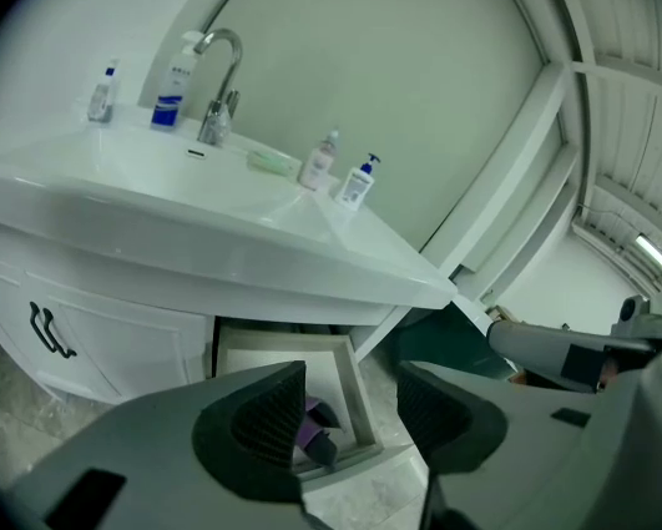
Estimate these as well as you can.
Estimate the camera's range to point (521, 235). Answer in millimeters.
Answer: Depth: 1336 mm.
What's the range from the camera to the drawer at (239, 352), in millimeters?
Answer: Roughly 313 mm from the viewpoint.
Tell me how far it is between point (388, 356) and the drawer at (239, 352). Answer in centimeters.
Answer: About 113.7 cm.
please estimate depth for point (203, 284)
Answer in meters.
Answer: The depth is 0.180 m.
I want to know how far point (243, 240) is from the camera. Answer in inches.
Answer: I'd say 5.2 in.
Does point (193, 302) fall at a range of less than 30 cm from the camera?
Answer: yep
